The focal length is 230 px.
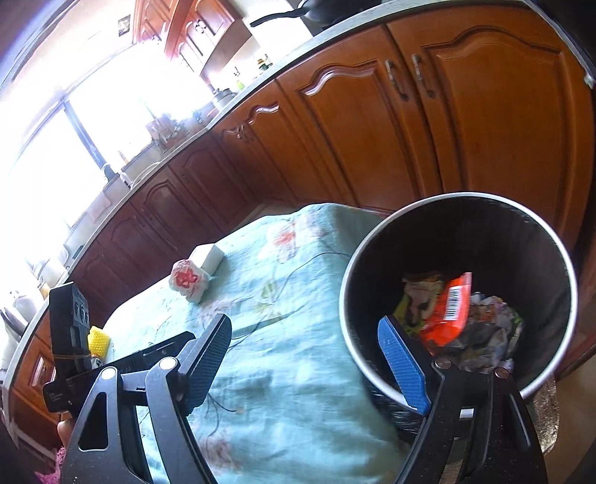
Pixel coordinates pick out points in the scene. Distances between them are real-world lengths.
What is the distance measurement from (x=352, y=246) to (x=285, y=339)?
14.2cm

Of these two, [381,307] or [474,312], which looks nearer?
[474,312]

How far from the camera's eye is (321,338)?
17.6cm

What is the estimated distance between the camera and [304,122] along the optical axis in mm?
700

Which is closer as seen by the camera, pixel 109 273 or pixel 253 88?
pixel 253 88

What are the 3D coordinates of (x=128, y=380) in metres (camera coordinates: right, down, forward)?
(-0.068, 0.049, 0.060)

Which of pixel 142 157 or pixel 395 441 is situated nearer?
pixel 395 441

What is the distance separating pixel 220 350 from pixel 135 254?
4.967ft

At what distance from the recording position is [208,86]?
1521mm

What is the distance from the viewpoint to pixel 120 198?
132.8 cm

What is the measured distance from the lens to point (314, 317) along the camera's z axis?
195 mm

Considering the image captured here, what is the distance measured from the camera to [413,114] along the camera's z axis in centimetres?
41.9

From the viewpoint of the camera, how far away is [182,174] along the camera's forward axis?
123.5cm

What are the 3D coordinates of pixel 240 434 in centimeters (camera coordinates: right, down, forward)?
(-5.1, 14.9, 14.2)

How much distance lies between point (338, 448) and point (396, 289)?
16.3 cm

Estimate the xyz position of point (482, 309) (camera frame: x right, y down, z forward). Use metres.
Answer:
(0.154, 0.047, 0.145)

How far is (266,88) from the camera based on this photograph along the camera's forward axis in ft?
2.154

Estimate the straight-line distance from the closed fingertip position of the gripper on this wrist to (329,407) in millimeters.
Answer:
71

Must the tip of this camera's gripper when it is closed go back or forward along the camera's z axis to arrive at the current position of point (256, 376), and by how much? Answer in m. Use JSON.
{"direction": "forward", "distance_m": 0.050}

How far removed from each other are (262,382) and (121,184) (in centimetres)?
189.1

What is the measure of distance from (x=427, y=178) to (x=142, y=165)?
184.4cm

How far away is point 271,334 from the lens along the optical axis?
207 mm

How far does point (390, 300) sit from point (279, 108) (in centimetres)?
78.3

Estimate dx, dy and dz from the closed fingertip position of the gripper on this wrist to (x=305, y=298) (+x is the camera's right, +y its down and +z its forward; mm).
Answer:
(3, 6, 88)

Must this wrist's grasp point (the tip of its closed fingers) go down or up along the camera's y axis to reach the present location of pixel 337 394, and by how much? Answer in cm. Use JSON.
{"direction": "down", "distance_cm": 6.1}

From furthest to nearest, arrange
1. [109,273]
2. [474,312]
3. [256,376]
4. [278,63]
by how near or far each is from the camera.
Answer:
[109,273] → [278,63] → [256,376] → [474,312]

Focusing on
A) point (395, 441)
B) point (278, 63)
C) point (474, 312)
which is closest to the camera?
point (395, 441)
